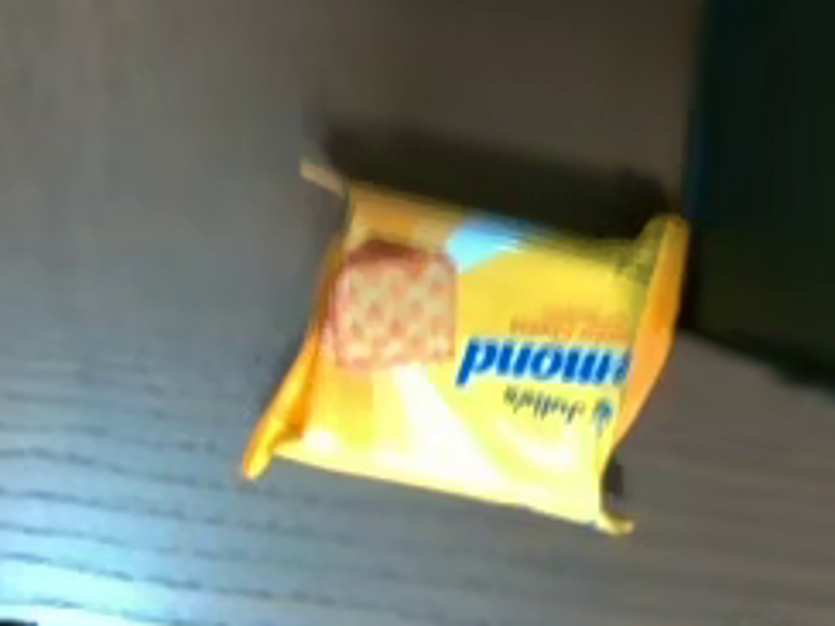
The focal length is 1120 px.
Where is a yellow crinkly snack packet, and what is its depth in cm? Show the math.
Location: (470, 377)
Opposite edges: (313, 325), (655, 376)
Span in pixels = √((655 - 313)² + (376 - 325)²) = 346 px
Physical span ≈ 6.5 cm
Depth = focal length × physical span / span in pixels = 1120 × 6.5 / 346 = 21.0 cm
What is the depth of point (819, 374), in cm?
16.5
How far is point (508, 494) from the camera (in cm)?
20.3
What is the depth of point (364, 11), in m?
0.219
